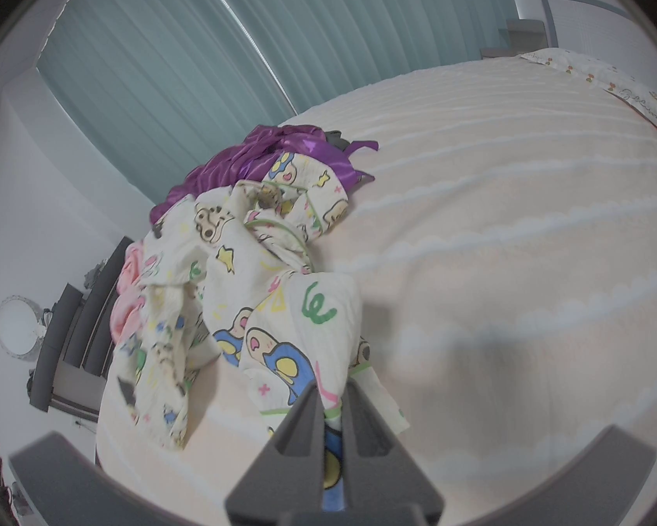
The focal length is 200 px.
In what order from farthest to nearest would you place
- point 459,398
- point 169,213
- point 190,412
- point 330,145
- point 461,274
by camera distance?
point 330,145
point 169,213
point 190,412
point 461,274
point 459,398

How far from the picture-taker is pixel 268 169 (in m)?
0.24

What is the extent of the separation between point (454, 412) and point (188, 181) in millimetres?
429

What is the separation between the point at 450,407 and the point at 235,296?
147mm

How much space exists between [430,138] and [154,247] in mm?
393

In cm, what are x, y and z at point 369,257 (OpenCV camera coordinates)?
(3.6, -0.5, 17.3)

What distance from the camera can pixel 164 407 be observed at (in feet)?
0.41

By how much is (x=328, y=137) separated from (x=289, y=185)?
0.490 feet

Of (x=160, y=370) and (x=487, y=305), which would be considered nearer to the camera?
(x=487, y=305)

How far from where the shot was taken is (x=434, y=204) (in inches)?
6.91

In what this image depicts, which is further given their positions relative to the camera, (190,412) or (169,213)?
(169,213)

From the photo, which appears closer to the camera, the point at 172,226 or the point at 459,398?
the point at 459,398

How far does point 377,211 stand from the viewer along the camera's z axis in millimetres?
204

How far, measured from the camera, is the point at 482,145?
0.20 meters

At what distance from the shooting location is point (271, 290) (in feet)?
0.40

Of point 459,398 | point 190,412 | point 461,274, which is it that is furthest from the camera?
point 190,412

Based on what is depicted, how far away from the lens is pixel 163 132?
1.13m

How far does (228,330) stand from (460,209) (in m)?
0.21

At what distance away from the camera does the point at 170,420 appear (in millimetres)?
124

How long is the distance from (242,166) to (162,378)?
0.879 feet

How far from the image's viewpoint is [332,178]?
207 mm

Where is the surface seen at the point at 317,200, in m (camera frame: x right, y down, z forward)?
(-0.012, -0.066, 0.209)

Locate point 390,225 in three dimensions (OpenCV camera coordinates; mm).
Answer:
(59, -36, 185)
